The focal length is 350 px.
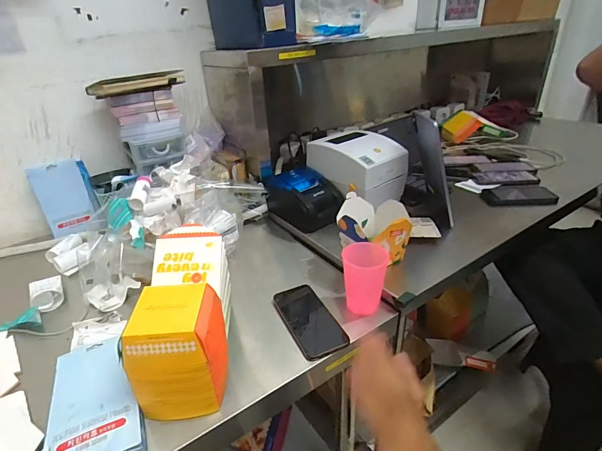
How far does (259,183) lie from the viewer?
37.08 inches

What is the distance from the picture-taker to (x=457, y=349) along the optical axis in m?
1.241

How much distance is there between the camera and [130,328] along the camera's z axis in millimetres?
418

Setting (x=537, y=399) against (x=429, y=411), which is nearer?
(x=429, y=411)

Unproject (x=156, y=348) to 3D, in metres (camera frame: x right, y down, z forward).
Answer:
(-0.177, 0.150, 0.414)

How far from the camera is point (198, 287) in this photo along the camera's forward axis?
0.478m

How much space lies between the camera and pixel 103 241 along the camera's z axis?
71.1 cm

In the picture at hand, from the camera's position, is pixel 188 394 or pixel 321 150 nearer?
pixel 188 394

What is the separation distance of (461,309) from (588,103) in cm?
170.9

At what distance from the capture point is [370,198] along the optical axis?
853 mm

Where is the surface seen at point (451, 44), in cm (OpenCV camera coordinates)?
(65.2, -79.3, 155.8)

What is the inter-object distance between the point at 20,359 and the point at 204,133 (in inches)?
29.79

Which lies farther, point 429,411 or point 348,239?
point 429,411

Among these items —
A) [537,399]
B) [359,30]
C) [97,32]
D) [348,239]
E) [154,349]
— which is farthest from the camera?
[537,399]

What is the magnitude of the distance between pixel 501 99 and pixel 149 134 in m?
1.571

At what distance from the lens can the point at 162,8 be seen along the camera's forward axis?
917 mm

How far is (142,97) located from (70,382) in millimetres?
652

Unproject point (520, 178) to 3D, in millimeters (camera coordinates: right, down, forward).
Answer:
(632, -138, 1045)

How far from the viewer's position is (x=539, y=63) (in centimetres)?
146.1

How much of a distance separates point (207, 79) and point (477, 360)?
4.178 ft

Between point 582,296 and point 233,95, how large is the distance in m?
1.049

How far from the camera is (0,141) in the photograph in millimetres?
826

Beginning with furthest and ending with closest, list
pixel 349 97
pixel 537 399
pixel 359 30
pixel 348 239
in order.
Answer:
pixel 349 97 > pixel 537 399 > pixel 359 30 > pixel 348 239
